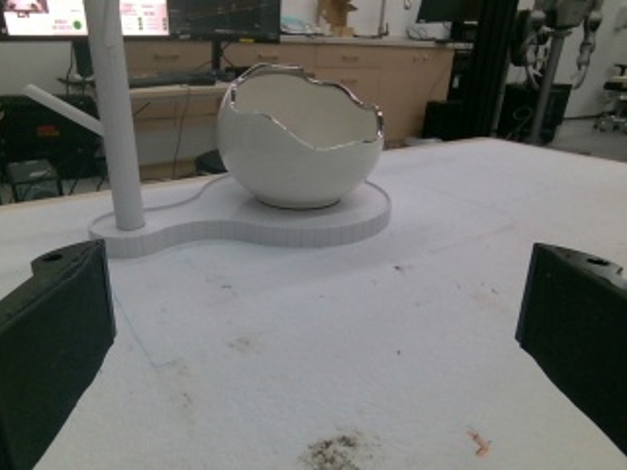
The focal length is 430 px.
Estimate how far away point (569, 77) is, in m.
4.385
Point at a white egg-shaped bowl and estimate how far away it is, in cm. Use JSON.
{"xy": [294, 159], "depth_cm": 30.2}
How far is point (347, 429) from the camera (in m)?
0.158
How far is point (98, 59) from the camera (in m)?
0.255
